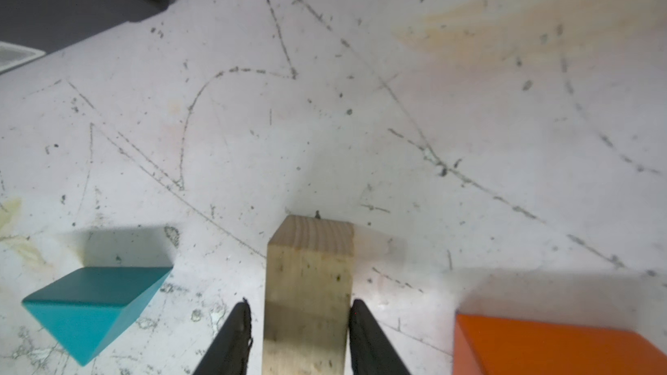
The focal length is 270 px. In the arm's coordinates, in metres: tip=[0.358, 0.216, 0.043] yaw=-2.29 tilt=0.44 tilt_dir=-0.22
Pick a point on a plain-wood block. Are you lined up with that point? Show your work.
Plain-wood block: pixel (309, 302)
Spot straight below the gripper: (297, 317)
Offset right in the image ≈ 0.004 m
Offset up in the image ≈ 0.008 m
Image right, in the arm's axes = (cos(yaw), sin(yaw)) = (cos(-2.29), sin(-2.29)) = (-0.659, -0.752)
Image up, in the arm's axes = (-sin(yaw), cos(yaw)) = (0.752, -0.659)
Move = offset right × image right + offset up × image up = 0.004 × (-0.659, -0.752) + 0.008 × (0.752, -0.659) = (0.003, -0.008) m
New position = tip + move = (0.358, 0.216) + (0.003, -0.008) = (0.361, 0.208) m
Distance to move = √(0.003² + (-0.008)²) = 0.009 m
Lined up (within 0.02 m)? 0.009 < 0.02, so yes
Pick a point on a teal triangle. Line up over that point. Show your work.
Teal triangle: pixel (95, 306)
Spot straight below the gripper: (297, 317)
Offset right in the image ≈ -0.083 m
Offset up in the image ≈ -0.007 m (as if seen from straight overhead; perspective puts the point's pixel above the landing spot)
Image right, in the arm's axes = (cos(yaw), sin(yaw)) = (cos(-2.29), sin(-2.29)) = (-0.659, -0.752)
Image up, in the arm's axes = (-sin(yaw), cos(yaw)) = (0.752, -0.659)
Move = offset right × image right + offset up × image up = -0.083 × (-0.659, -0.752) + (-0.007) × (0.752, -0.659) = (0.049, 0.067) m
New position = tip + move = (0.358, 0.216) + (0.049, 0.067) = (0.407, 0.283) m
Distance to move = √(0.049² + 0.067²) = 0.083 m
Lined up to begin with (within 0.02 m)? 0.083 ≥ 0.02, so no
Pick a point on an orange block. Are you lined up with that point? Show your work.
Orange block: pixel (568, 360)
Spot straight below the gripper: (297, 317)
Offset right in the image ≈ 0.087 m
Offset up in the image ≈ -0.009 m
Image right, in the arm's axes = (cos(yaw), sin(yaw)) = (cos(-2.29), sin(-2.29)) = (-0.659, -0.752)
Image up, in the arm's axes = (-sin(yaw), cos(yaw)) = (0.752, -0.659)
Move = offset right × image right + offset up × image up = 0.087 × (-0.659, -0.752) + (-0.009) × (0.752, -0.659) = (-0.064, -0.059) m
New position = tip + move = (0.358, 0.216) + (-0.064, -0.059) = (0.294, 0.157) m
Distance to move = √((-0.064)² + (-0.059)²) = 0.087 m
Lined up (within 0.02 m)? 0.087 ≥ 0.02, so no
